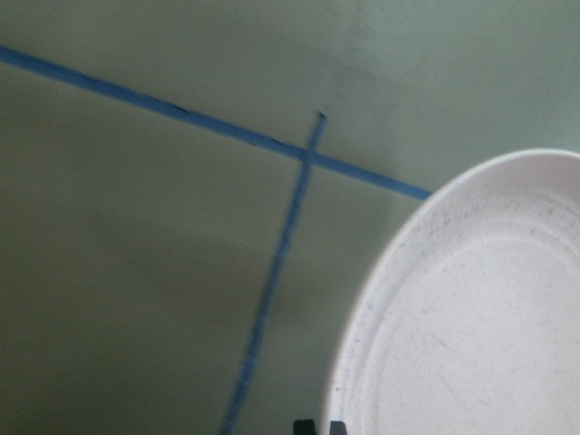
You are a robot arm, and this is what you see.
The direct distance between the surface at (373,129) and the surface at (159,30) works out to 181 millimeters.
The camera is separated from the surface at (237,182) by 318 millimeters.
In this image, the depth of the surface at (373,129) is roughly 355 millimeters.
